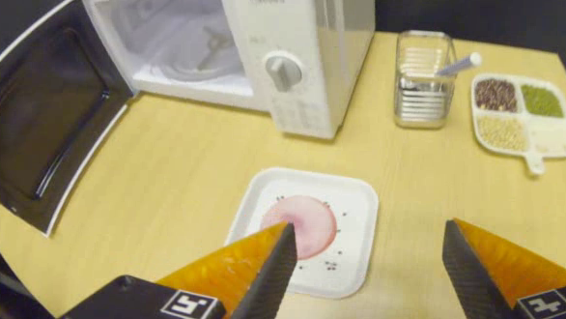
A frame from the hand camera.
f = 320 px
> depth from camera for the spot at pixel [488, 134]
Around 32.8 centimetres.
> Not the pixel distance, the real one: how far is the white square plate @ [343, 237] from the spot at pixel [496, 136]?
Around 24.1 centimetres.
> Estimate the camera's range to the spot at pixel [496, 136].
Around 32.3 centimetres.
